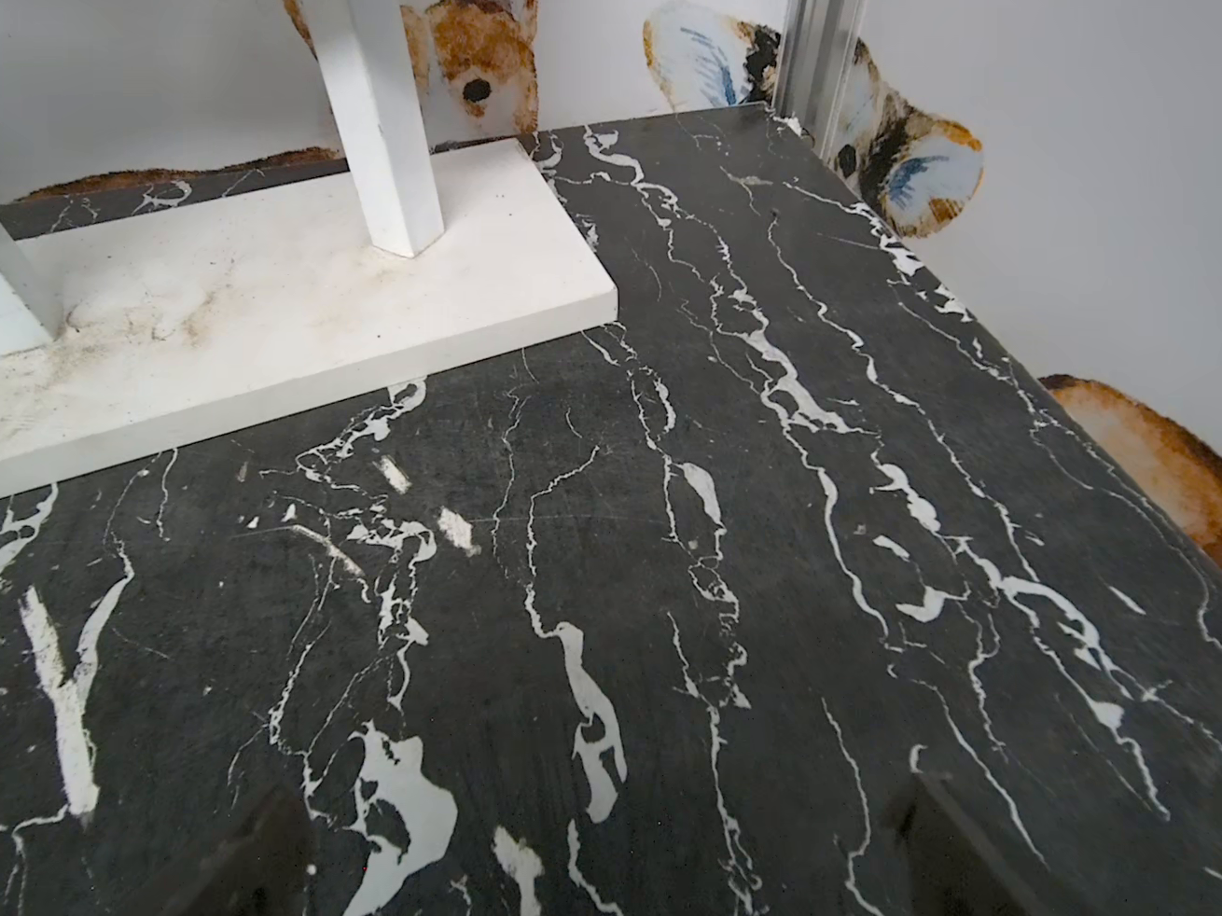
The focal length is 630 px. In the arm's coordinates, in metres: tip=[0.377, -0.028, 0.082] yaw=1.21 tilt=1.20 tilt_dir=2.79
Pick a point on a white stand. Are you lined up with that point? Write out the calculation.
White stand: at (124, 352)
Spot straight below the gripper: (612, 904)
Gap right in the image: about -0.198 m
Gap up in the image: about 0.171 m
Image right, in the arm's axes = (cos(yaw), sin(yaw)) = (cos(1.21), sin(1.21)) = (0.353, 0.936)
Image up, in the arm's axes = (-sin(yaw), cos(yaw)) = (-0.936, 0.353)
Move = gap right * image right + gap up * image up = -0.198 * (0.353, 0.936) + 0.171 * (-0.936, 0.353) = (-0.230, -0.125) m
Goal = tip + move = (0.377, -0.028) + (-0.230, -0.125) = (0.147, -0.153) m
Length of the move = sqrt((-0.230)^2 + (-0.125)^2) = 0.262 m
Lined up (within 0.02 m)? 0.262 >= 0.02, so no
